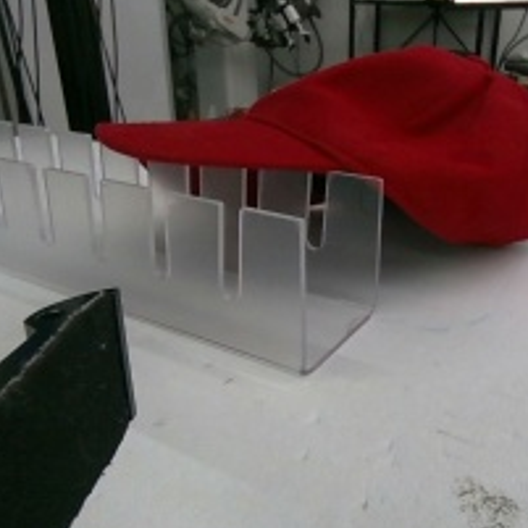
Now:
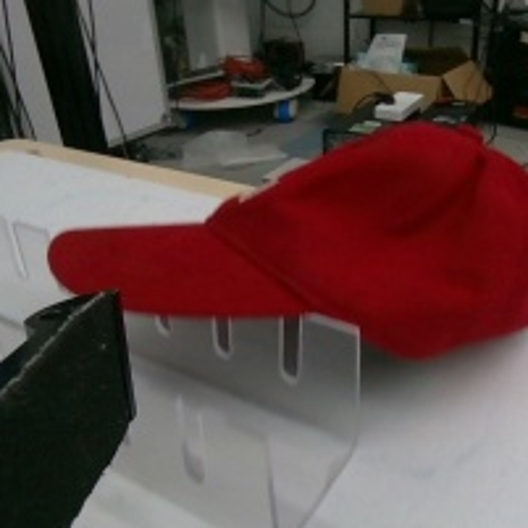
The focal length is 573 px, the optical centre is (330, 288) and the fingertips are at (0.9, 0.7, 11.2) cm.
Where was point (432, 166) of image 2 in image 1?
[446, 73]
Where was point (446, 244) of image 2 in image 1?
[458, 138]
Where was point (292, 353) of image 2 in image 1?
[315, 229]
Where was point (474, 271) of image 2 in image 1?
[485, 152]
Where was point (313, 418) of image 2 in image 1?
[334, 292]
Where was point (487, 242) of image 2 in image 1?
[496, 132]
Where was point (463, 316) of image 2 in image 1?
[477, 187]
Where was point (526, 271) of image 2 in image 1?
out of view
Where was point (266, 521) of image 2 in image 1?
[296, 345]
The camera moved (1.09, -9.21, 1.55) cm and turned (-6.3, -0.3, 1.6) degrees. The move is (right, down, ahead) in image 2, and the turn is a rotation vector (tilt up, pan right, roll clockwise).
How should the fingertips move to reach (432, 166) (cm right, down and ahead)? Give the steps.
Same point in image 1: (446, 73)
Lens distortion: small
Without the rotation = (446, 73) rotated by (6.3, 0.3, -1.6) degrees = (448, -6)
Shift in y = -6 − 166 = -172 px
Pixels from centre = -6 − 288 = -294 px
Depth = (focal length × move down − pixels from centre × move ahead) / shift = (573 × (-9.21) − (-294) × 1.55) / (-172) = (-5277.33 − (-455.7)) / (-172) = -4821.63 / (-172) = 28.0 cm
Right of the camera = (x − centre x) × depth / focal length = (432 − 330) × 28.0 / 573 = 5.0 cm
Down from the camera = (y − centre y) × depth / focal length = (166 − 288) × 28.0 / 573 = -6.0 cm
From the fingertips = (right, down, depth) − fingertips = (5.0, -6.0, 28.0) − (0.9, 0.7, 11.2) = (4.1, -6.7, 16.8) cm
Between the fingers? no
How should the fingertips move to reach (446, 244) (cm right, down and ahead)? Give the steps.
Same point in image 1: (458, 138)
Lens distortion: small
Without the rotation = (458, 138) rotated by (6.3, 0.3, -1.6) degrees = (461, 64)
Shift in y = 64 − 244 = -180 px
Pixels from centre = 64 − 288 = -224 px
Depth = (focal length × move down − pixels from centre × move ahead) / shift = (573 × (-9.21) − (-224) × 1.55) / (-180) = (-5277.33 − (-347.2)) / (-180) = -4930.13 / (-180) = 27.4 cm
Right of the camera = (x − centre x) × depth / focal length = (446 − 330) × 27.4 / 573 = 5.5 cm
Down from the camera = (y − centre y) × depth / focal length = (244 − 288) × 27.4 / 573 = -2.1 cm
From the fingertips = (right, down, depth) − fingertips = (5.5, -2.1, 27.4) − (0.9, 0.7, 11.2) = (4.6, -2.8, 16.2) cm
Between the fingers? no
